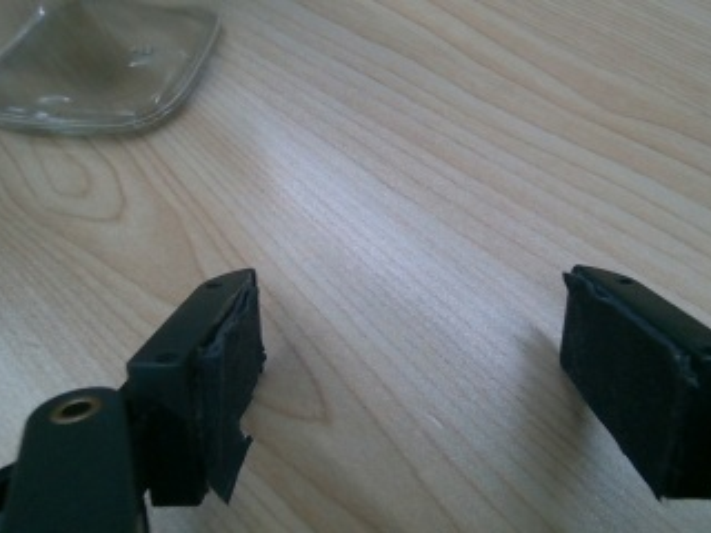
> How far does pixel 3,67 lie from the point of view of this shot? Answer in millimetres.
Looks like 159 millimetres.
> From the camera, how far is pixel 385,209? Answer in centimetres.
Approximately 13.0 centimetres.
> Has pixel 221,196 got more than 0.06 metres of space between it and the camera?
yes
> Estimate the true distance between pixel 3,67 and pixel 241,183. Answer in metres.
Around 0.095 metres, point to point.
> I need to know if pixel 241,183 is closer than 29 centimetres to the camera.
yes
